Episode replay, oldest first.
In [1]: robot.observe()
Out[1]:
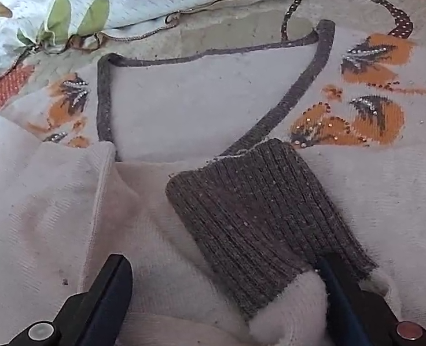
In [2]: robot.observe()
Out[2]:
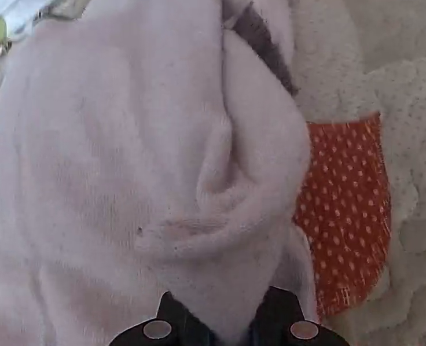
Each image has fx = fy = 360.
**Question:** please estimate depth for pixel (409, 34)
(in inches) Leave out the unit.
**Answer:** 6.5

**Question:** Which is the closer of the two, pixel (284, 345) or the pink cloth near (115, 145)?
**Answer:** pixel (284, 345)

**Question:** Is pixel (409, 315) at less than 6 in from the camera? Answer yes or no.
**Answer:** yes

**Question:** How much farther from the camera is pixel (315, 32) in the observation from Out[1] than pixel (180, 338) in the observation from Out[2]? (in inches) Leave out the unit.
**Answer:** 5.9

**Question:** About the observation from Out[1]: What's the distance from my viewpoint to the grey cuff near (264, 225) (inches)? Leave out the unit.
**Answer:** 4.9

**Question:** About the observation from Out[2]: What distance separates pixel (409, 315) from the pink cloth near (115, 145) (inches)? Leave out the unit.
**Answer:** 5.6

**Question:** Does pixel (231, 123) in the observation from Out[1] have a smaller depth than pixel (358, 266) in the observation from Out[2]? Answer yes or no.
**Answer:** no

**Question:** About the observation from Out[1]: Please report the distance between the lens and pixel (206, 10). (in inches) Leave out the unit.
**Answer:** 11.9

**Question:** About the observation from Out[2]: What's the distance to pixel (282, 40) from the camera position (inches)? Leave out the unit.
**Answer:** 7.4

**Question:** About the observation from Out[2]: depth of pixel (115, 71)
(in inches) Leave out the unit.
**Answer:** 6.8

